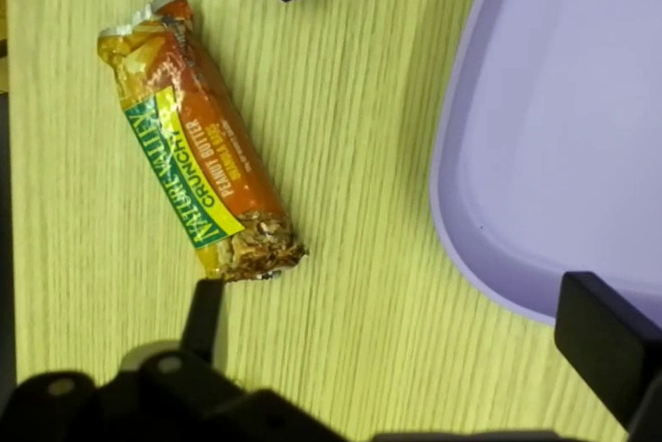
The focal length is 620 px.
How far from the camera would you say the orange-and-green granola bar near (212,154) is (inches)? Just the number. 10.0
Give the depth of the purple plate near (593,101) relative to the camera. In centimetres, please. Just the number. 25.3
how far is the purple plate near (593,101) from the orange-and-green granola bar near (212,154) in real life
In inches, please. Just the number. 6.2
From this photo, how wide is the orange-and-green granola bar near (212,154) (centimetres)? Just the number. 4.3
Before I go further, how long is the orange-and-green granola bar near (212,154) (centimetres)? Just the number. 12.1
